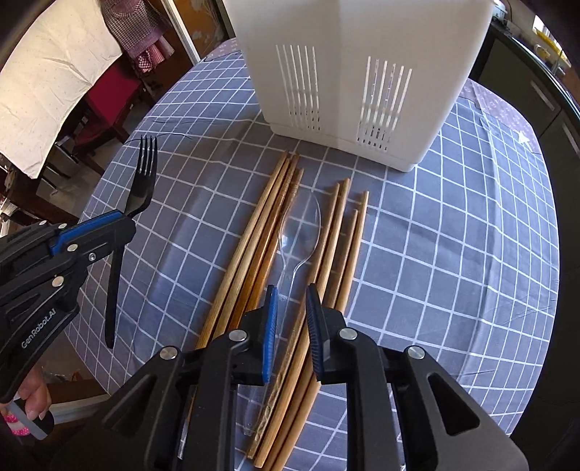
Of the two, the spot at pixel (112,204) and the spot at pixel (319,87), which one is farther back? The spot at pixel (112,204) sits farther back.
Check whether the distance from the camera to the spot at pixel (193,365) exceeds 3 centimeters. Yep
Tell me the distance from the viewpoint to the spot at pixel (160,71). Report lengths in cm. 85.1 centimeters from the camera.
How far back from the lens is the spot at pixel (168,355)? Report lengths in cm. Around 6.2 centimeters.
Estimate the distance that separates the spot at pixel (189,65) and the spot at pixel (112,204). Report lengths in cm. My estimate is 113.9 centimeters.
